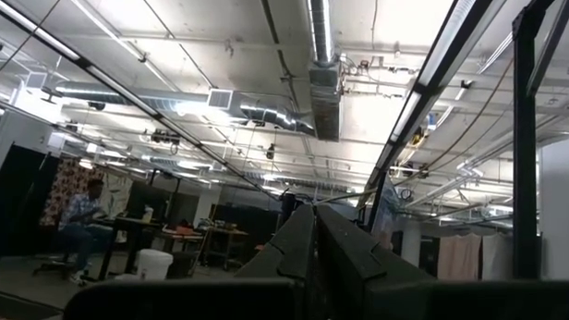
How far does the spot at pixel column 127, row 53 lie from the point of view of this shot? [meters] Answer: The camera is 3.715m from the spot at pixel column 127, row 53.
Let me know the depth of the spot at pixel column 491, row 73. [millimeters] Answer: It's roughly 2855mm from the lens.
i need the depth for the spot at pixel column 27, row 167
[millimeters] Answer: The depth is 4625mm.
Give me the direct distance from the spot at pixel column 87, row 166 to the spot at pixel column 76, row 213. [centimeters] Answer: Around 85.7cm, point to point.
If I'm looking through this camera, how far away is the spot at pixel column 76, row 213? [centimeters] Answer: About 491.0cm.
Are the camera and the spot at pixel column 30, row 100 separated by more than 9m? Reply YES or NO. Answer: NO
